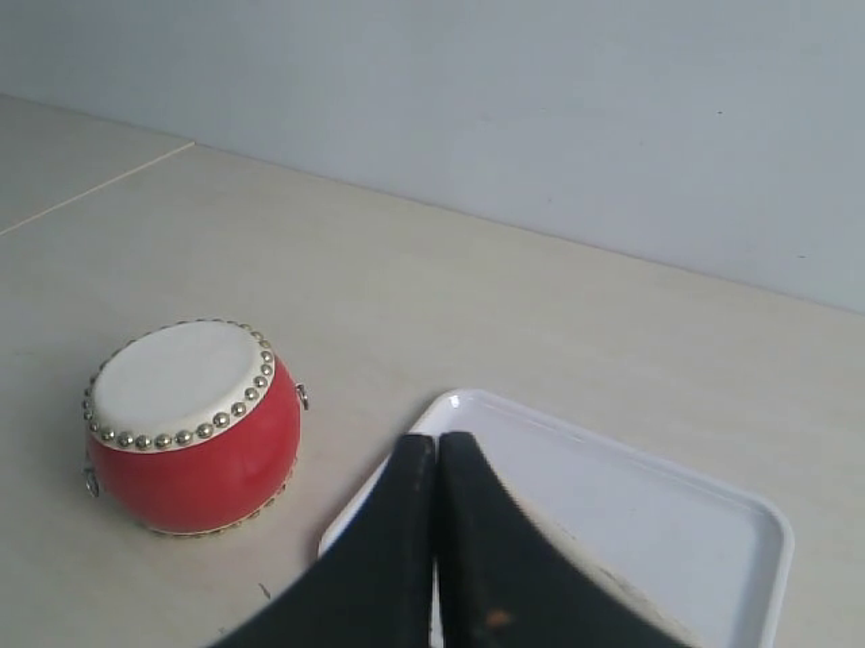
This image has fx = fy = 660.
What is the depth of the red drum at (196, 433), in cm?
44.8
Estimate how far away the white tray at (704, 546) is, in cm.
43.7
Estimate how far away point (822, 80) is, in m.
0.515
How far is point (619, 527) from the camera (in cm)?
44.1
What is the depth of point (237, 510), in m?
0.443
